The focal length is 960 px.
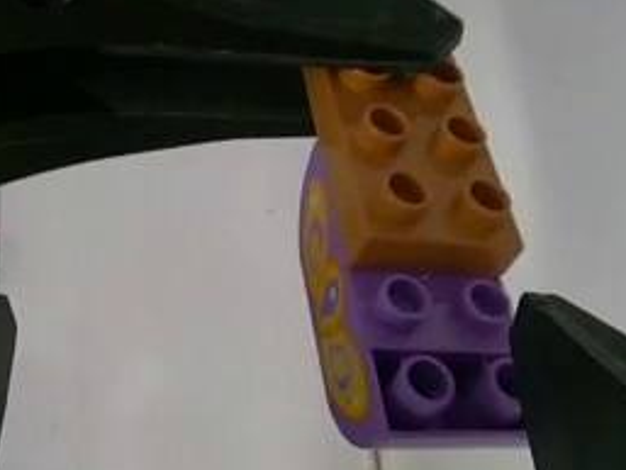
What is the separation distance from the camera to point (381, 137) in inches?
6.79

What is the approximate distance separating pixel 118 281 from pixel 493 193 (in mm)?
534

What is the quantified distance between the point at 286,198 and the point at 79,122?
1.102 ft

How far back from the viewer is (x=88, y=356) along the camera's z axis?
27.82 inches

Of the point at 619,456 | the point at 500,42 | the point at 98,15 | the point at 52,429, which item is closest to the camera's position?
the point at 619,456

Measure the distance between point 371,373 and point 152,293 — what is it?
489 millimetres

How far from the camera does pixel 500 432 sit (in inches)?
6.21

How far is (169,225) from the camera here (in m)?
0.622

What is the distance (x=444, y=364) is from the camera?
0.535 ft

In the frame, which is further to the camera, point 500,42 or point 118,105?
point 500,42

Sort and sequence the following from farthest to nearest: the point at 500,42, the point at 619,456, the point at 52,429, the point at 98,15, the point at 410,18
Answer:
1. the point at 52,429
2. the point at 500,42
3. the point at 410,18
4. the point at 98,15
5. the point at 619,456

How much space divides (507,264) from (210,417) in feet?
1.334

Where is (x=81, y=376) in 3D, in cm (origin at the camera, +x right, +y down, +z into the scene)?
(-17.3, 10.5, 71.6)

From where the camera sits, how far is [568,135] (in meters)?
0.372

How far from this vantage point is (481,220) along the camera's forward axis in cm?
16.8

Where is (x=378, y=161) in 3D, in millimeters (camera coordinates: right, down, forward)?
(12, -13, 175)

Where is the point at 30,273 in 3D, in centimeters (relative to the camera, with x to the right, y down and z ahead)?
(-24.7, 3.4, 83.2)

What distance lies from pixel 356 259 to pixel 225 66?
0.051 metres

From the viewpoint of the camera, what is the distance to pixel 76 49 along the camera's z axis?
182 millimetres

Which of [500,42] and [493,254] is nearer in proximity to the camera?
[493,254]

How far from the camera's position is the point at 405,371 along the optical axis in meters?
0.157

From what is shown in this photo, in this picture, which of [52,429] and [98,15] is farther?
[52,429]

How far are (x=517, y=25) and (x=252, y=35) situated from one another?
0.817 feet
